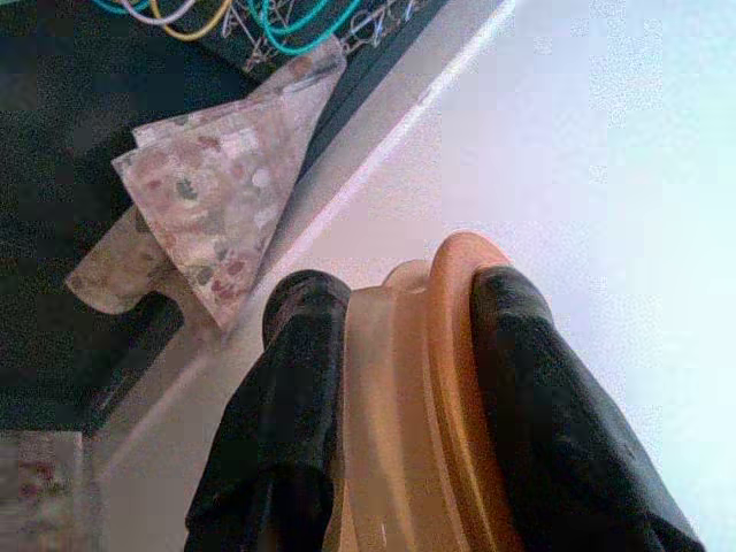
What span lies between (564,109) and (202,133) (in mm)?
366

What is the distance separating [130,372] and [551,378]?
885mm

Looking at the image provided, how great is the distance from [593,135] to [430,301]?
1.330ft

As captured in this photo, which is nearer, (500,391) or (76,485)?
(500,391)

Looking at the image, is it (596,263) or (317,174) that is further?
(317,174)

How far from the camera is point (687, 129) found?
365 millimetres

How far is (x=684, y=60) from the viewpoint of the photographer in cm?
38.1

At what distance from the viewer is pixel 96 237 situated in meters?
0.578

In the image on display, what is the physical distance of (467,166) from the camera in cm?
49.8

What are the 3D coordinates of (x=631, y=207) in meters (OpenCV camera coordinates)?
(0.210, -0.056, 0.377)

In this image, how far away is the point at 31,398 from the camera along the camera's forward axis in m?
0.771

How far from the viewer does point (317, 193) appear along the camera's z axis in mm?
641

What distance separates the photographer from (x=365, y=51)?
1.884ft

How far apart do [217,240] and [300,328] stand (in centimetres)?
50.6

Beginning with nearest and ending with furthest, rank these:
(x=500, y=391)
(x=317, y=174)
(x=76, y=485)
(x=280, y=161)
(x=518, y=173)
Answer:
1. (x=500, y=391)
2. (x=518, y=173)
3. (x=280, y=161)
4. (x=317, y=174)
5. (x=76, y=485)

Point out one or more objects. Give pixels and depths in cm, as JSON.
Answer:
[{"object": "container", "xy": [404, 424], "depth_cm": 6.8}, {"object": "patterned cloth", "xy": [220, 197], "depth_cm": 52.5}]

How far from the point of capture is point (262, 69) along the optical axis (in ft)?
1.660

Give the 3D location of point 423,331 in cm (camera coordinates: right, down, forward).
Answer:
(0.8, 0.9, 7.7)
